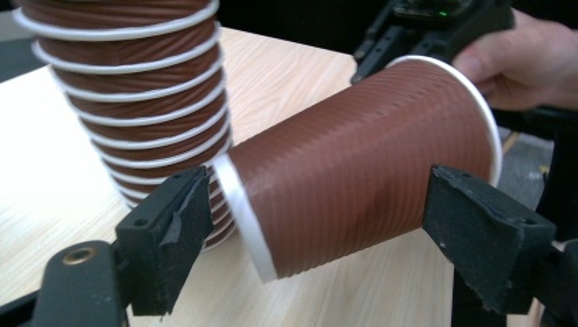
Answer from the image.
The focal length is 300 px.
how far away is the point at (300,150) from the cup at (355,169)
2.5 centimetres
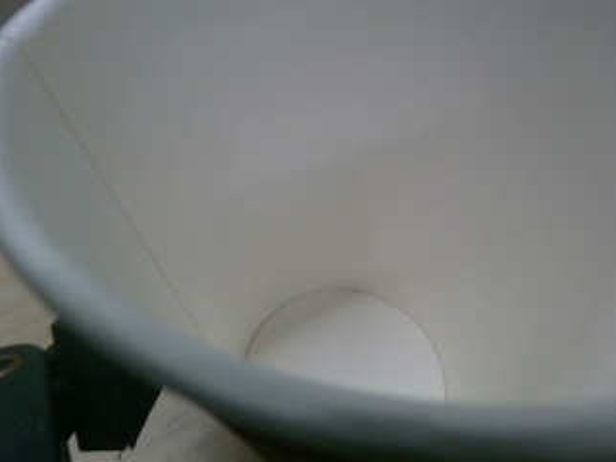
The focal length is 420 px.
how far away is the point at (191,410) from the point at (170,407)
0.7 centimetres
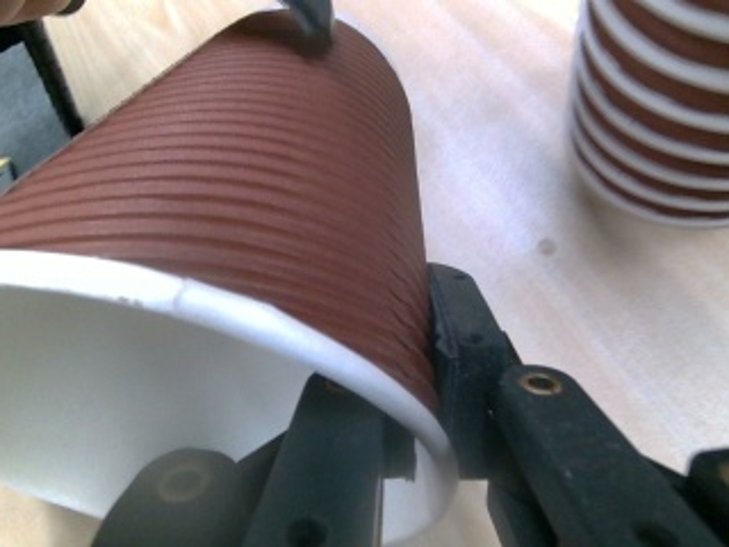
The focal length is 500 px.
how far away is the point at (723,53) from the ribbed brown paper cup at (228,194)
10.8 centimetres
